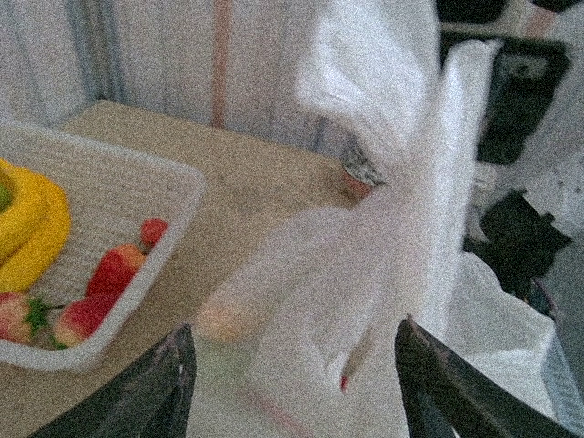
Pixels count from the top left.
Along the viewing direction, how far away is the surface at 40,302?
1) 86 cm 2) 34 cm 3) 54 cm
2
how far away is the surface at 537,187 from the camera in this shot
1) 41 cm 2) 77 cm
1
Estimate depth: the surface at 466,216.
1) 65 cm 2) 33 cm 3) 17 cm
1
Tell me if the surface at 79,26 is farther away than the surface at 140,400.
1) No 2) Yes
2
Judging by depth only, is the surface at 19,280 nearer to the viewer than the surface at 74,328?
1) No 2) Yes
1
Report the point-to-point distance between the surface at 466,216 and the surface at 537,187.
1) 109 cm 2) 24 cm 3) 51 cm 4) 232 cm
2
